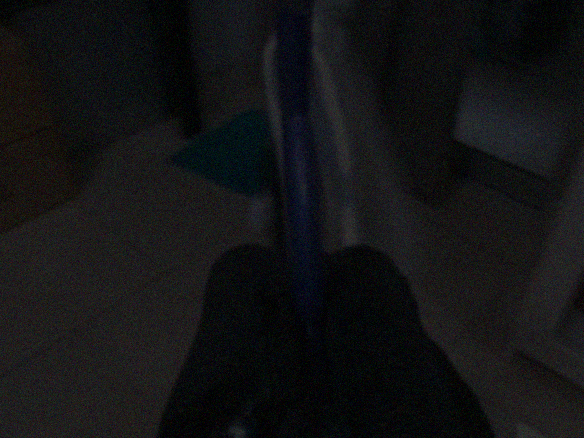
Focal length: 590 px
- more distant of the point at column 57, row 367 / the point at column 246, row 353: The point at column 57, row 367.
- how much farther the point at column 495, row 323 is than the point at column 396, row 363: 1.003 m.
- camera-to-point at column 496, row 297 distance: 1.118 m.
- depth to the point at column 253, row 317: 0.076 m.
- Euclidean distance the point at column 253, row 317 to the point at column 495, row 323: 1.076 m.
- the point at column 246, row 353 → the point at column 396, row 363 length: 0.017 m.
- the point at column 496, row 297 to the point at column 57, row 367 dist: 0.813 m.
